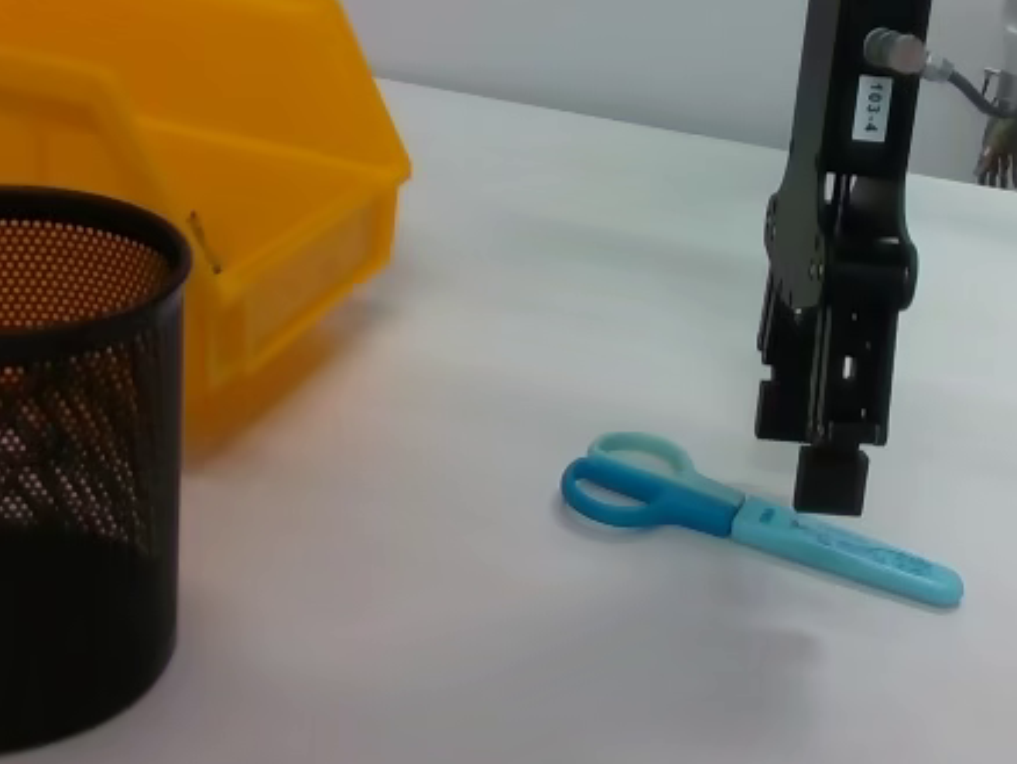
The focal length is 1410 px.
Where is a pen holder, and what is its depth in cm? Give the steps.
Location: (42, 293)
Edges: (48, 191), (48, 741)
Apparent span = 741 − 191 = 550 px
True span ≈ 12.7 cm
Distance = focal length × true span ÷ apparent span = 1410 × 12.7 ÷ 550 = 32.6 cm
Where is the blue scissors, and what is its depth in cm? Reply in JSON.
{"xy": [683, 500], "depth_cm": 43.6}
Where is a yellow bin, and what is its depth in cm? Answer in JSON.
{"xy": [210, 96], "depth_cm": 53.0}
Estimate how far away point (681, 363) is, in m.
0.546
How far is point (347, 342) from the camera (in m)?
0.526
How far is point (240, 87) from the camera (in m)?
0.527
